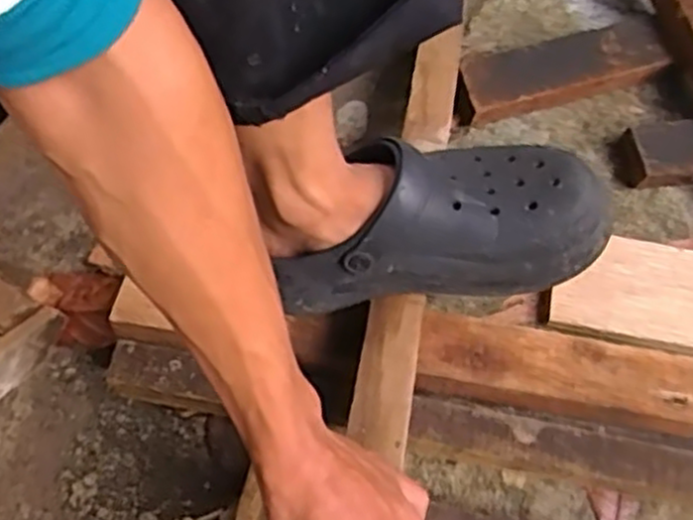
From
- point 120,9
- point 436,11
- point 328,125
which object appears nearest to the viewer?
point 120,9

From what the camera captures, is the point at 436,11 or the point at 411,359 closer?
the point at 436,11

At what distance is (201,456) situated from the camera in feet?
2.267

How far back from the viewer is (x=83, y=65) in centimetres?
28.5

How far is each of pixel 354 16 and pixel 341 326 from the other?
0.306 m

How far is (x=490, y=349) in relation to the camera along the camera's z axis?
62.8 centimetres

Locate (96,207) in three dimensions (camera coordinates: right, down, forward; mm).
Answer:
(-107, -22, 332)

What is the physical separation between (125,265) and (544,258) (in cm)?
29.0

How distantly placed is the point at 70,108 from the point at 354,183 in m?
0.245

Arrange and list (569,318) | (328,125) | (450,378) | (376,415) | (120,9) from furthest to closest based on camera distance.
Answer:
(569,318)
(450,378)
(376,415)
(328,125)
(120,9)

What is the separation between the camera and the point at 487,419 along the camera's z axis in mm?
630

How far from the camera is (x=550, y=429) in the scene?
2.053 feet

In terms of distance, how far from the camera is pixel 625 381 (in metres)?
0.618

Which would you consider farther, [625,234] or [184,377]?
[625,234]

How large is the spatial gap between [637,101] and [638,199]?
0.408ft

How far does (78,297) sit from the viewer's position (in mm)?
722

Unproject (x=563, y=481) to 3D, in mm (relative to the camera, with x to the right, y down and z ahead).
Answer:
(190, 194, 666)

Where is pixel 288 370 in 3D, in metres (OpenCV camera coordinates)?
(-0.030, 0.059, 0.408)

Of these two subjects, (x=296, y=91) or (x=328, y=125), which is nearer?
(x=296, y=91)

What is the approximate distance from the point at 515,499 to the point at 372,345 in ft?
0.722

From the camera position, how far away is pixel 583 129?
799 mm

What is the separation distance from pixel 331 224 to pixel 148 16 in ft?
0.788

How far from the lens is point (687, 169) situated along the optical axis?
739 millimetres
